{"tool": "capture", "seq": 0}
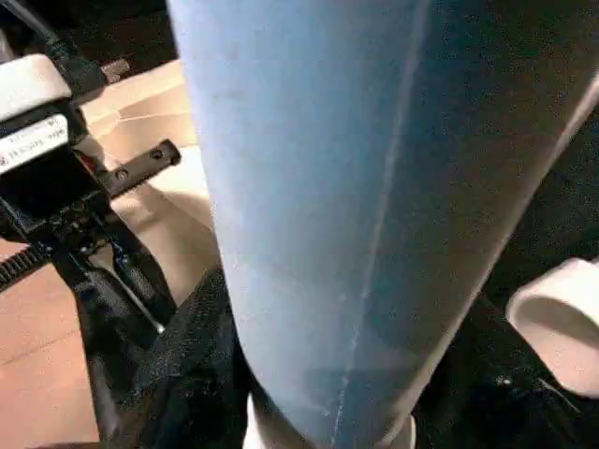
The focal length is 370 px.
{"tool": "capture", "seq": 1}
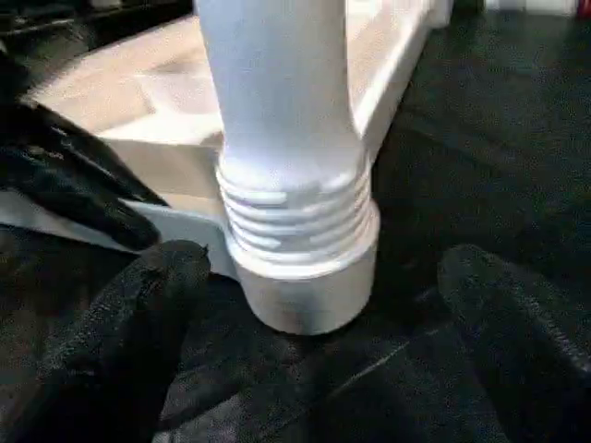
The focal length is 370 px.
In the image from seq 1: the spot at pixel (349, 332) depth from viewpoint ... 6.8 inches
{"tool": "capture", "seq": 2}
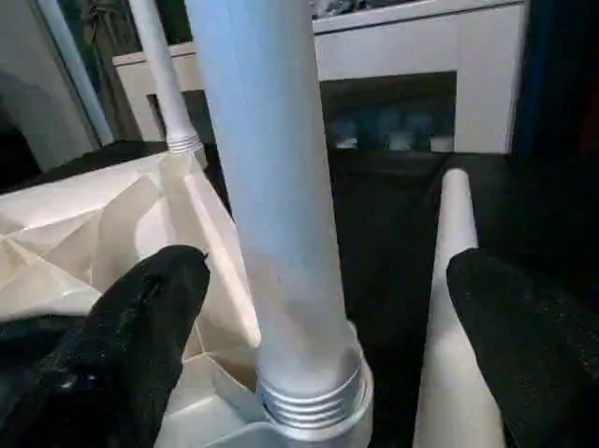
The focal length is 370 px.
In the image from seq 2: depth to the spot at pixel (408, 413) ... 9.0 inches
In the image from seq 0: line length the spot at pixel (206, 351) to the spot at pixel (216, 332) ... 0.2 inches
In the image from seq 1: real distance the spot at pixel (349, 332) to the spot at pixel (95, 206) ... 5.4 inches
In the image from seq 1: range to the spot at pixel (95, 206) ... 6.9 inches
